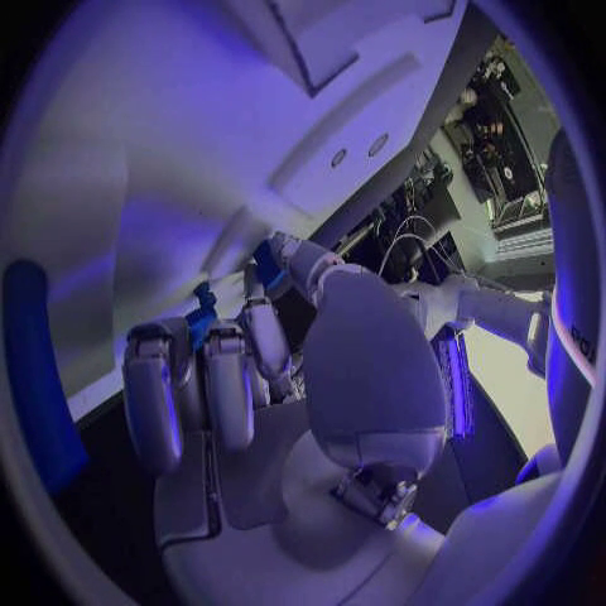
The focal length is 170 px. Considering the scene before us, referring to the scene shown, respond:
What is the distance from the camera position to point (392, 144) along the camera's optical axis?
5.32 inches

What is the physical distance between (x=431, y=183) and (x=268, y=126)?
154.0 cm

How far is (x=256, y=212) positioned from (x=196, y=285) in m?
0.066

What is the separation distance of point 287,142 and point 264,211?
4.5 cm

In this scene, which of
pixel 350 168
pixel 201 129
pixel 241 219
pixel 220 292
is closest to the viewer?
pixel 201 129

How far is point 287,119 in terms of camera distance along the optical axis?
2.33 inches

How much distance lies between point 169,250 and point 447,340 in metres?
0.965

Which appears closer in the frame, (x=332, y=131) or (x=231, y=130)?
(x=231, y=130)

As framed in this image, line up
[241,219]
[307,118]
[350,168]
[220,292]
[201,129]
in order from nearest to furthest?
[201,129] < [307,118] < [241,219] < [350,168] < [220,292]

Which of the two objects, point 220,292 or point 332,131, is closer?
point 332,131

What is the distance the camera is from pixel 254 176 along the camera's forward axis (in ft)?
0.253

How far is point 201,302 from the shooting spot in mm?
125

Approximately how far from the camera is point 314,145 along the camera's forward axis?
0.079 metres

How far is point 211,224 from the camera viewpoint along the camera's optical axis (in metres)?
0.082

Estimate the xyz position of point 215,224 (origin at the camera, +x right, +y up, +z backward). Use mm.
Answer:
(-46, 35, -85)

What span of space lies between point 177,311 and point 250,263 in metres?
0.073

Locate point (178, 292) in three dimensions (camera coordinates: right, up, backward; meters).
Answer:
(-0.086, 0.006, -0.105)

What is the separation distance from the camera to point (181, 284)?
101mm

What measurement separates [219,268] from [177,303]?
44 mm

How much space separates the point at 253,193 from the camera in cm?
8.7

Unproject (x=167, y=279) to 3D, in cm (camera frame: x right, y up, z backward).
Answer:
(-8.0, 1.1, -8.5)

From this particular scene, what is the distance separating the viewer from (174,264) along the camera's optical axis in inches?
3.21

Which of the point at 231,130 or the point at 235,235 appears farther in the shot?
the point at 235,235
